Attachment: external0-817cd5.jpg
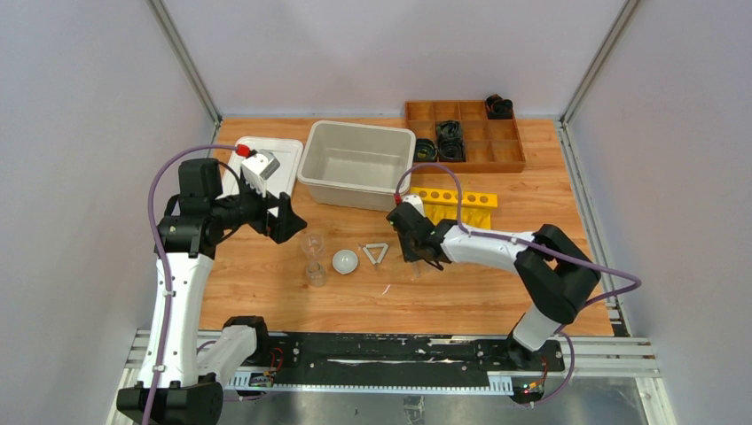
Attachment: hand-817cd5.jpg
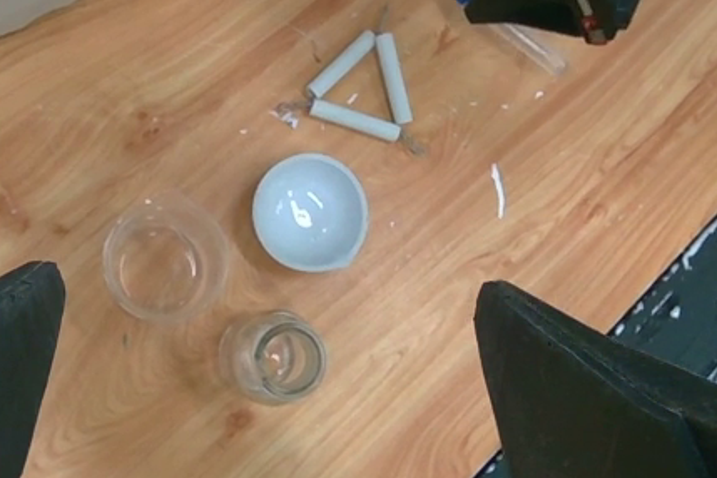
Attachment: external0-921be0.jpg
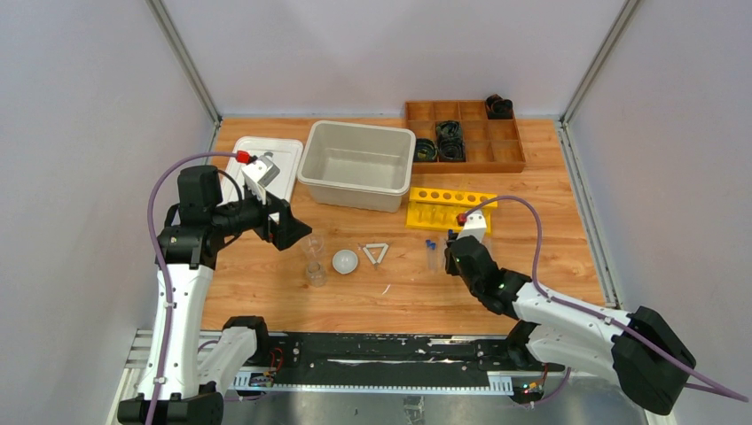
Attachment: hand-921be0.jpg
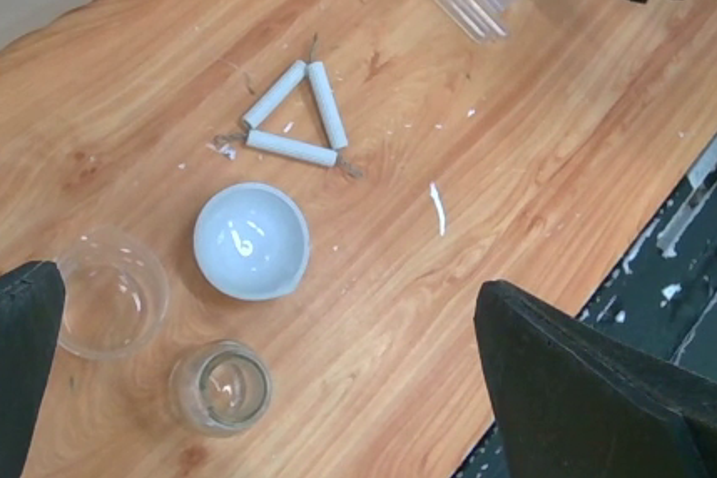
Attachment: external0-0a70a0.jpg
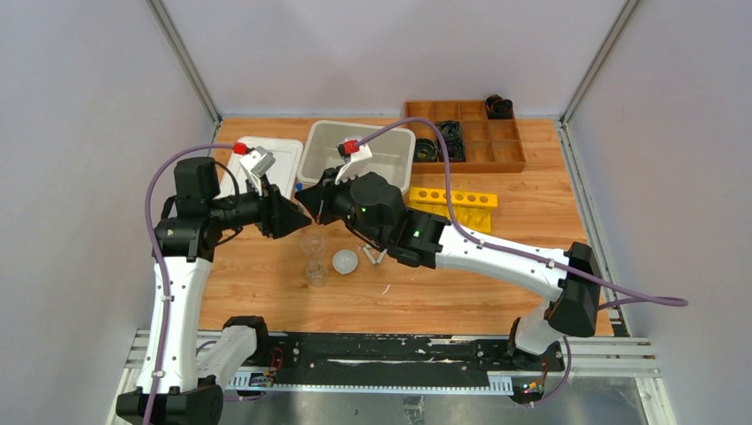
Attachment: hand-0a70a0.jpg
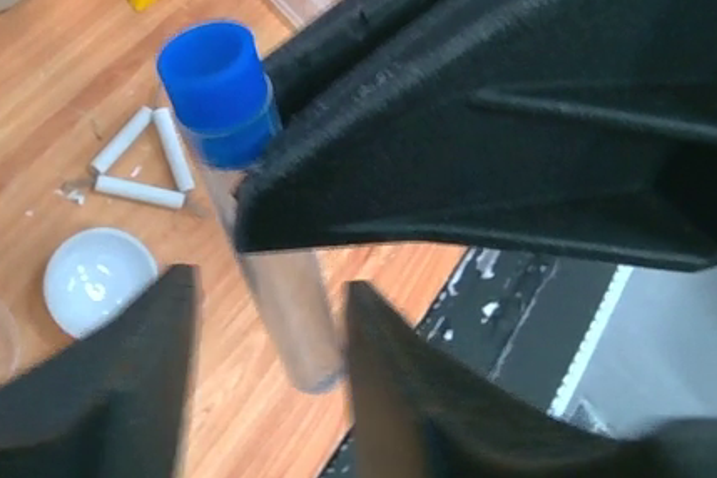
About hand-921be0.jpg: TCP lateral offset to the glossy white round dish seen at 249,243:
left 1.3 cm
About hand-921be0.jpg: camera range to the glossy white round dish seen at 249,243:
40.2 cm
